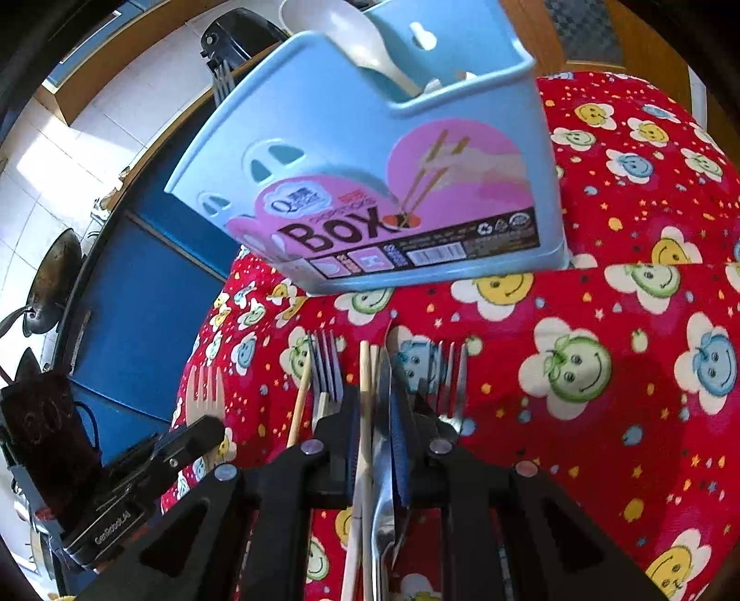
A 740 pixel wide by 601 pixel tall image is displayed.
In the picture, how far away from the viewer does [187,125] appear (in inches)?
15.38

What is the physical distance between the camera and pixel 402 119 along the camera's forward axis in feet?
0.223

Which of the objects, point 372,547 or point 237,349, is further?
point 237,349

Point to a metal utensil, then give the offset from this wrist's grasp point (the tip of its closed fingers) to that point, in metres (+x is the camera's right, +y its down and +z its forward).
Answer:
(383, 467), offset (0.004, 0.027, -0.017)

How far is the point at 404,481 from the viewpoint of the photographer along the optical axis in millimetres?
70

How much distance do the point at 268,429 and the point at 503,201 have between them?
0.628 ft

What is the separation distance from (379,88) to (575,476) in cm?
14.5

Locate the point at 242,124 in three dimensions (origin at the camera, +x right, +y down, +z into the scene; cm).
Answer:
(-4.6, -7.0, 7.5)

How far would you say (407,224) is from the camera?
11.1 cm

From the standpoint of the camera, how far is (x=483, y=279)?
126 millimetres

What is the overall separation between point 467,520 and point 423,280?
4.55 inches

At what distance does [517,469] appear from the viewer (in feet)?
0.223

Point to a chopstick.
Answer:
(365, 415)

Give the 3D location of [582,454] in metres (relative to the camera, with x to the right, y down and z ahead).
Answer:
(0.080, 0.050, 0.076)

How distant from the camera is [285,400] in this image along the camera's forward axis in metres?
0.179

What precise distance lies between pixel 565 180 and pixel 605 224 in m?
0.045

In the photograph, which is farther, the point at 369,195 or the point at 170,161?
the point at 170,161

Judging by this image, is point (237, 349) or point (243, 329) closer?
point (237, 349)

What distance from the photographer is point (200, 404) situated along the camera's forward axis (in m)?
0.145
